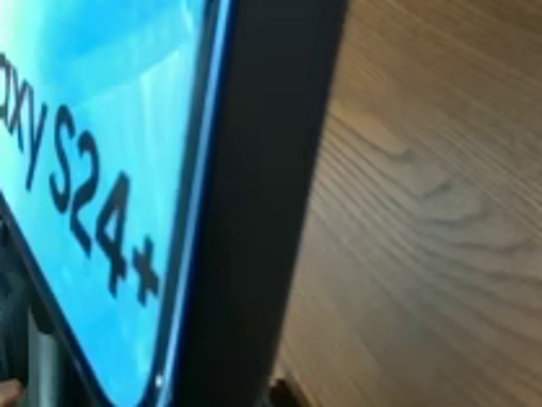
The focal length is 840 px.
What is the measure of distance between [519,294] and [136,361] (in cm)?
37.4

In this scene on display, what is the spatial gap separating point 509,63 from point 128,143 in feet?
1.253

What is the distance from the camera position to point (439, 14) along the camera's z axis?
46.3 cm

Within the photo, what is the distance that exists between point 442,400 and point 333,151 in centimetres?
17.3

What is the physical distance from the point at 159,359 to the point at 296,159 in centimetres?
1.5

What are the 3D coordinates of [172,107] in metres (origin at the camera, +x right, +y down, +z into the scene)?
(-0.006, -0.006, 0.050)

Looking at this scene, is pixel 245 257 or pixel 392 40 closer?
pixel 245 257

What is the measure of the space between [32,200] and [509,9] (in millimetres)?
373

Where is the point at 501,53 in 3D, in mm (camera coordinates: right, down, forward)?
(104, -70, 420)

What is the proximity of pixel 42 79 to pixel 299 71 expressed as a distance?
0.035 meters

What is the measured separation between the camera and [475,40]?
437mm

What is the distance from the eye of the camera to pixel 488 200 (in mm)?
426

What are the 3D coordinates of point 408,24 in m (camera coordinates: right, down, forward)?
(0.073, -0.099, 0.486)

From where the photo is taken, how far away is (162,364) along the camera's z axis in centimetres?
5.1

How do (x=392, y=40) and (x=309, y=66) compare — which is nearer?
(x=309, y=66)

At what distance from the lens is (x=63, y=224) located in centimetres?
6.8

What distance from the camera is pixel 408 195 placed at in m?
0.484

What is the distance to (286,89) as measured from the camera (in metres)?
0.047

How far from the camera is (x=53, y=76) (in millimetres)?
71

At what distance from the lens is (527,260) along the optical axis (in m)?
0.403
